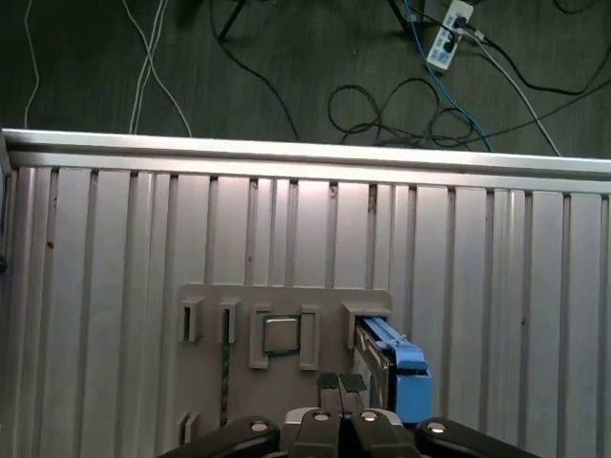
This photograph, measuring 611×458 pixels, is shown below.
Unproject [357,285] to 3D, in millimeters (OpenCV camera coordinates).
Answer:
(53, 51, 373)

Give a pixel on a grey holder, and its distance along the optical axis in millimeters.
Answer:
[287, 296], 365 millimeters

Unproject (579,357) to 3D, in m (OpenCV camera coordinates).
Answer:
(0.278, 0.125, 0.377)

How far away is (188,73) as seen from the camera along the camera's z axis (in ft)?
3.950

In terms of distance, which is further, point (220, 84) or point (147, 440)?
point (220, 84)

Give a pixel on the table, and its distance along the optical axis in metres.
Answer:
(115, 239), 0.371 metres

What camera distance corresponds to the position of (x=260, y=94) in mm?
1201

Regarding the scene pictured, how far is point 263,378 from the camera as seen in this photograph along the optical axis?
0.363 meters

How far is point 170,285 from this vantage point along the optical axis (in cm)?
37.1

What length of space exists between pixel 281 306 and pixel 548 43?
4.518ft

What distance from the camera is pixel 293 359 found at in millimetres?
363

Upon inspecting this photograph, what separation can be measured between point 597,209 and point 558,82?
110.1 cm

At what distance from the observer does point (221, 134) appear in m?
1.197

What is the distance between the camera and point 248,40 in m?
1.206

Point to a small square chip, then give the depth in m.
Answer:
[280,336], 0.355 m

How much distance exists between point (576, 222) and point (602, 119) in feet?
3.797

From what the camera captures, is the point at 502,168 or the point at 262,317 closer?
the point at 262,317

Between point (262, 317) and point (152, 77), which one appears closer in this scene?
point (262, 317)

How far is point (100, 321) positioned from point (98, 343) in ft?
0.070

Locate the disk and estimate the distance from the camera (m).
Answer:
(392, 358), 0.230 m

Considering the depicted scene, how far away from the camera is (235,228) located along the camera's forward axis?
1.229 feet
